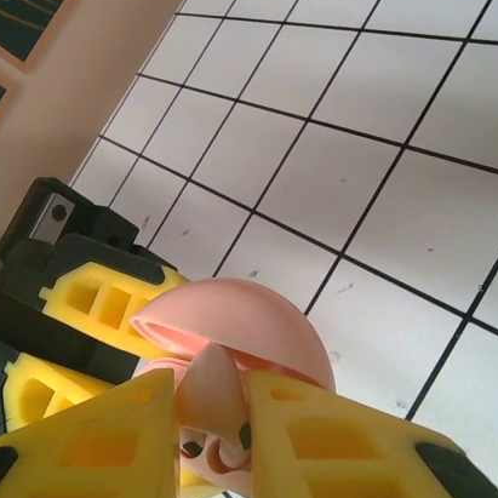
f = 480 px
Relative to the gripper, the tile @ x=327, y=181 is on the right.
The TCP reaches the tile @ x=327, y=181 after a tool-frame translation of 4.1 inches right, 3.2 inches down and 12.4 inches forward.
